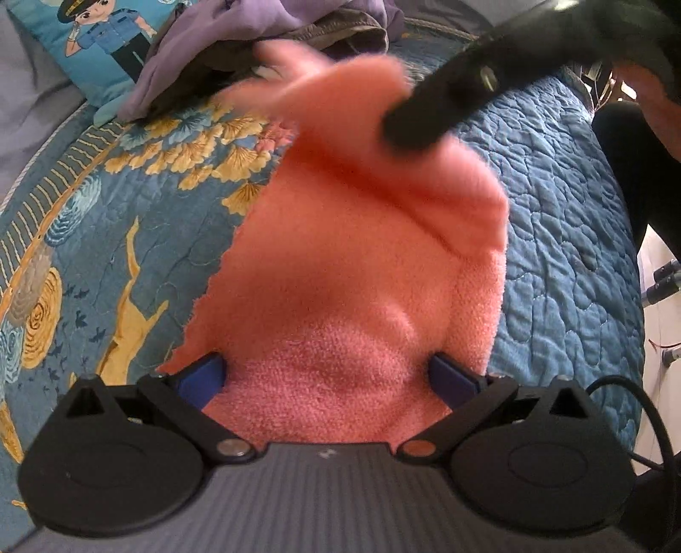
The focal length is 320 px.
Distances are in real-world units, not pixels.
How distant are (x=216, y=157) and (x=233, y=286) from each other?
0.147 meters

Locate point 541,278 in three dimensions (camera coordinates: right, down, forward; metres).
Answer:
(0.136, 0.000, 0.166)

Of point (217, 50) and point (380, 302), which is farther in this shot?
point (217, 50)

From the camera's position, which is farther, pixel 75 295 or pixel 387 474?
pixel 75 295

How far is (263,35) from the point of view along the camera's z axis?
0.749 feet

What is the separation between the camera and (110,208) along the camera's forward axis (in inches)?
8.93

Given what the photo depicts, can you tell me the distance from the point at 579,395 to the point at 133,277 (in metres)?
0.244

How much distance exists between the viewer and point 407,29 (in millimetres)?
398

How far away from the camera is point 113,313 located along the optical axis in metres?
0.178

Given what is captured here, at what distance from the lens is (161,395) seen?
78mm

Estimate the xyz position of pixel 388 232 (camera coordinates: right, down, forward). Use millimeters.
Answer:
(29, -21, 141)

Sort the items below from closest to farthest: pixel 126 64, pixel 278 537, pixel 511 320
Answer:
pixel 278 537
pixel 511 320
pixel 126 64

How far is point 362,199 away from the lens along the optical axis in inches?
5.57

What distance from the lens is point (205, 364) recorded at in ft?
0.382

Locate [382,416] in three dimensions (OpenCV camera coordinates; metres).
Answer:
(0.024, 0.057, 0.121)

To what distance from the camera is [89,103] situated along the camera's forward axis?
1.070ft

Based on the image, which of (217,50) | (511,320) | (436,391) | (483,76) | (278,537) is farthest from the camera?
(217,50)

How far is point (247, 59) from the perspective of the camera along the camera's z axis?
26.0 centimetres

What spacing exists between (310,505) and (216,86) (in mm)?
399

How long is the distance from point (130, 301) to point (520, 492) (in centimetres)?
21.8

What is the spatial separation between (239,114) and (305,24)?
116 mm

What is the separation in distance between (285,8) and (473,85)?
10.30 inches

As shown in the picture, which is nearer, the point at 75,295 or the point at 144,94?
the point at 75,295
